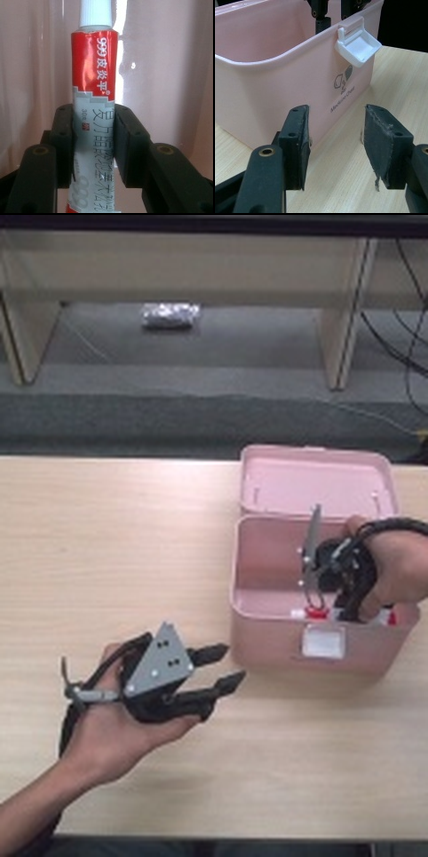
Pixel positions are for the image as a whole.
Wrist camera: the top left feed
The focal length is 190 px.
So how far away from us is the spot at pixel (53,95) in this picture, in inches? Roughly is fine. ~7in
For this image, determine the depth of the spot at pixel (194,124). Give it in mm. ~218mm
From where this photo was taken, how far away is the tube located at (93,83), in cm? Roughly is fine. ~8cm
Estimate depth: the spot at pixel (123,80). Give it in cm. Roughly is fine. ~19cm
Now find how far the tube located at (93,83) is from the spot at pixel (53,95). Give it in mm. ~107mm
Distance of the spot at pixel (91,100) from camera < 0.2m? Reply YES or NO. YES
